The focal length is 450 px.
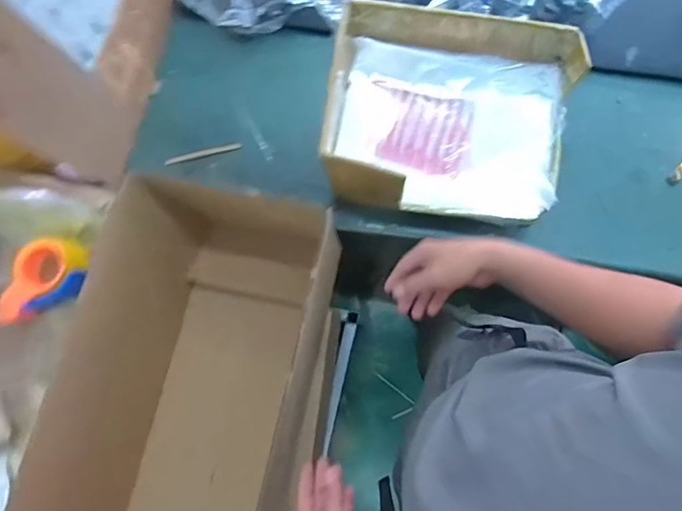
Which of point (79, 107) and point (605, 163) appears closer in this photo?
point (79, 107)

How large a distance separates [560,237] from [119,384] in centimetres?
104.1

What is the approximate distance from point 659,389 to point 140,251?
0.758 metres

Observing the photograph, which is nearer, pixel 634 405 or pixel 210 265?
pixel 634 405

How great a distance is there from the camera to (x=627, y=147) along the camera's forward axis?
0.927 meters

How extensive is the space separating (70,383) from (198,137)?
51.1 cm

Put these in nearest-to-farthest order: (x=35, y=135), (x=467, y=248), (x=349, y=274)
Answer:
(x=467, y=248) → (x=35, y=135) → (x=349, y=274)

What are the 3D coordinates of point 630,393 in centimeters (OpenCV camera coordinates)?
(16.1, 7.6, 24.7)

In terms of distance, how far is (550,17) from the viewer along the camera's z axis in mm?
889

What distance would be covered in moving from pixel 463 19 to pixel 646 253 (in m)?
0.683

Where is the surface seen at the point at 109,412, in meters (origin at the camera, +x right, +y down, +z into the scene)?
(-0.380, 0.255, 0.826)

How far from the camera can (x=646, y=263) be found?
100.2 centimetres

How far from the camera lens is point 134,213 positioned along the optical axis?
2.494 feet

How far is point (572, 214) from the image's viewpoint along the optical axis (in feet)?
3.613

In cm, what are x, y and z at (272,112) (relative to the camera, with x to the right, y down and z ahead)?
(-14.3, -31.1, 96.4)

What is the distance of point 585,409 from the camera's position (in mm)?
270

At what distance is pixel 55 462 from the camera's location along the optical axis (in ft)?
2.393

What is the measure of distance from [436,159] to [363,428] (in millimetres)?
1016

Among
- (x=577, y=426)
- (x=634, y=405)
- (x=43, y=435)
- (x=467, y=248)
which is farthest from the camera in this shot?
(x=43, y=435)

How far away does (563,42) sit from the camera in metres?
0.738

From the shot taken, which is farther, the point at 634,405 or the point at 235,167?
the point at 235,167

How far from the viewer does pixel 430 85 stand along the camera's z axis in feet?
2.897

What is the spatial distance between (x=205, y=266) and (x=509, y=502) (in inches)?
30.70
